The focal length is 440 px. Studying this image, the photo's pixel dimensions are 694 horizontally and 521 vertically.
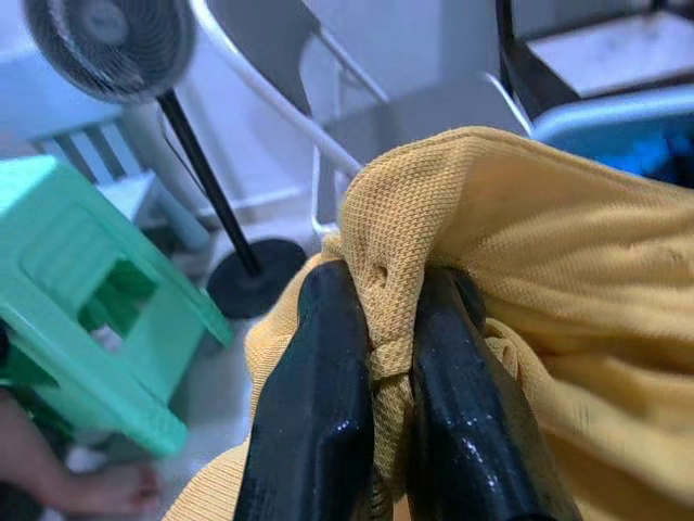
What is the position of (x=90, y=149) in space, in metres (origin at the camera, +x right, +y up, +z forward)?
(-0.687, 0.297, 1.183)

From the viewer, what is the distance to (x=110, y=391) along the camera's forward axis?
2.677 feet

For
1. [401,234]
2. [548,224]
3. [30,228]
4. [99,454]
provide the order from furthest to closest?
[99,454] → [30,228] → [548,224] → [401,234]

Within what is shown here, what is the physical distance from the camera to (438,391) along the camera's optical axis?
0.194 feet

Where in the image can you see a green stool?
[86, 316]

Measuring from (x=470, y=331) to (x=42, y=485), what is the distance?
1051mm

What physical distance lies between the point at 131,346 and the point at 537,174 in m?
0.910

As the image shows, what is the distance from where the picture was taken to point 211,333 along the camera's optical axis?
1131mm

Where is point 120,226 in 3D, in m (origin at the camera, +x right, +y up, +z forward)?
(-0.444, 0.066, 0.869)

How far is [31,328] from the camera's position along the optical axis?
2.320ft

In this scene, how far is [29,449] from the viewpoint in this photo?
806 mm

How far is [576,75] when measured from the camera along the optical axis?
2.648ft

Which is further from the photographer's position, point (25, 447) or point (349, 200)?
point (25, 447)

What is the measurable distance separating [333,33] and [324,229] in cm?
61.6

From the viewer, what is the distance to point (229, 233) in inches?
44.23

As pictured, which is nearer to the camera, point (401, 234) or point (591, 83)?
point (401, 234)

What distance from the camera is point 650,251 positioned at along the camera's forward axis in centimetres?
11.3

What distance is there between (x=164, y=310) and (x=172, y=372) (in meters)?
0.131
